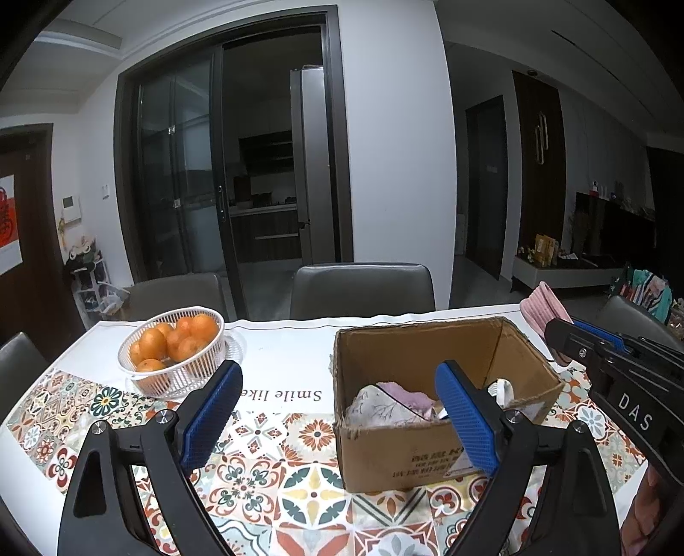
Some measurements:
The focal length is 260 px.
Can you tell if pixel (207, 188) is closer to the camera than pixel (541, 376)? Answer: nope
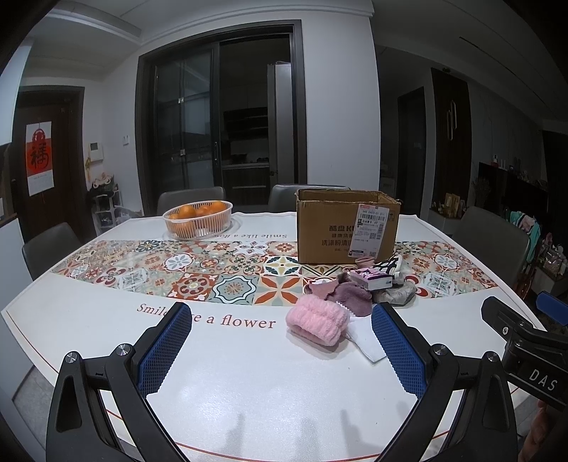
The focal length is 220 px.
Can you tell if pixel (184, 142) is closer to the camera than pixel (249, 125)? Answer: yep
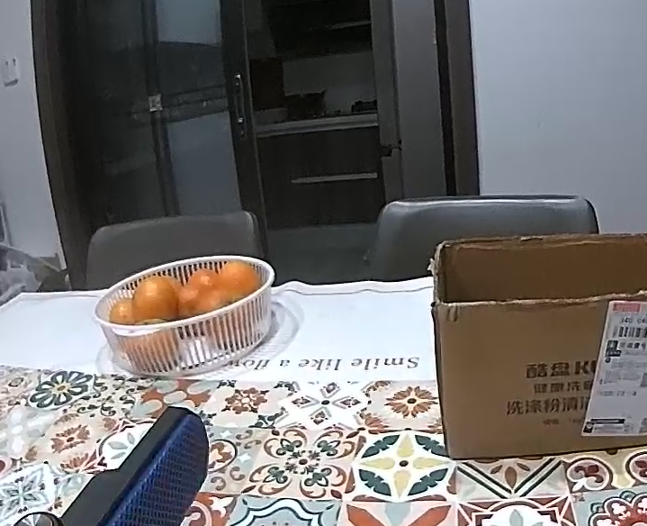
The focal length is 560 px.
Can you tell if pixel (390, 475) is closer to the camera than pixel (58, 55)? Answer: yep
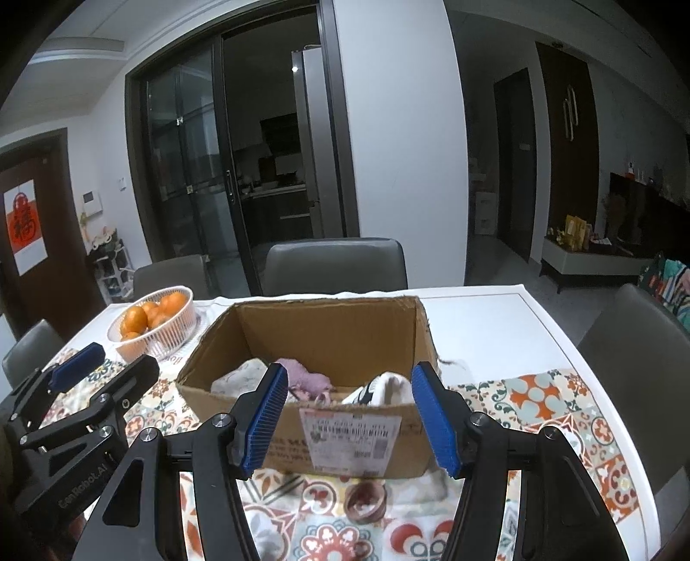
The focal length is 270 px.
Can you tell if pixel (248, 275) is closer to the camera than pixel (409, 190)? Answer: nope
